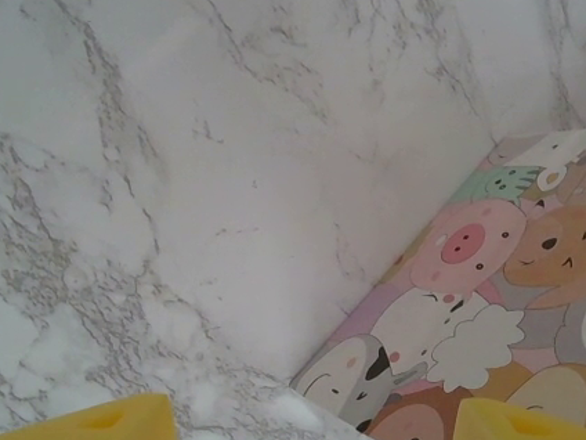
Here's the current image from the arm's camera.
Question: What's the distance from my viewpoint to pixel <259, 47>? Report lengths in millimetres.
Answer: Somewhere near 256 mm.

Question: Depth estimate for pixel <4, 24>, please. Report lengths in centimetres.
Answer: Roughly 20.4 cm from the viewpoint.

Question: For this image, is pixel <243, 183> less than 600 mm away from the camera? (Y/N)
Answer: Y

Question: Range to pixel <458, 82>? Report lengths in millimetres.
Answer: Depth: 321 mm.

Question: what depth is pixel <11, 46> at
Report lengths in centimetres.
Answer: About 20.5 cm from the camera.

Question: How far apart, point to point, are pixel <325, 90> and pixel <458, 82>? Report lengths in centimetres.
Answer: Straight line: 9.5 cm.

